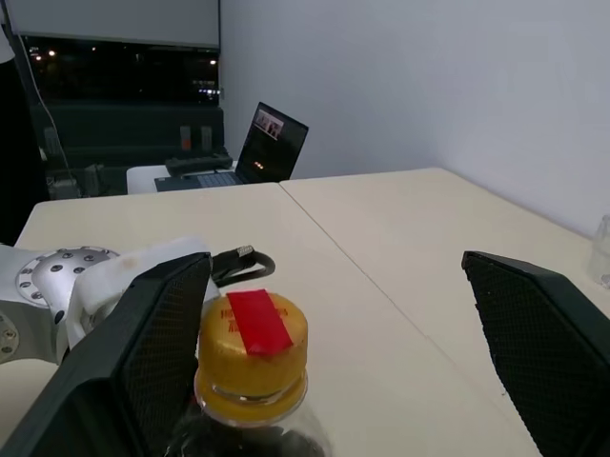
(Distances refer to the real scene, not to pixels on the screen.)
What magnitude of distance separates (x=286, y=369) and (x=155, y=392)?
35mm

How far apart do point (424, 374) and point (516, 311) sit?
0.899 feet

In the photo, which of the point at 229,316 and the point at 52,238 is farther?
the point at 52,238

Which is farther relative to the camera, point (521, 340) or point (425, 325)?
point (425, 325)

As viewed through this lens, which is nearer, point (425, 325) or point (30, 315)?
point (30, 315)

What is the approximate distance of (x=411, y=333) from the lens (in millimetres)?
367

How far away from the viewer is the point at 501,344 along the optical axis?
8.5 centimetres

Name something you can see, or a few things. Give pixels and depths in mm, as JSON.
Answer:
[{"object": "open laptop", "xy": [272, 143], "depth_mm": 940}, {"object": "yellow cap", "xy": [253, 357], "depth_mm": 89}]

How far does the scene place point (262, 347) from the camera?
9.0 centimetres

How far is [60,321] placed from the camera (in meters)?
0.183

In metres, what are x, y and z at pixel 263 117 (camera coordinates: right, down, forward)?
(-0.091, -0.271, 0.950)

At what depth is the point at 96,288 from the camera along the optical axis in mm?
116

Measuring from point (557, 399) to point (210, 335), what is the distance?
75mm

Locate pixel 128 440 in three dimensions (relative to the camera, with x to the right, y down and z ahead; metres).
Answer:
(-0.029, 0.036, 0.062)

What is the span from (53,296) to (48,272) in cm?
1.7

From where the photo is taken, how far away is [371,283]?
0.436 metres

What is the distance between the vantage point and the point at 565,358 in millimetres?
65

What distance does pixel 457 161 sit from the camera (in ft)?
2.650
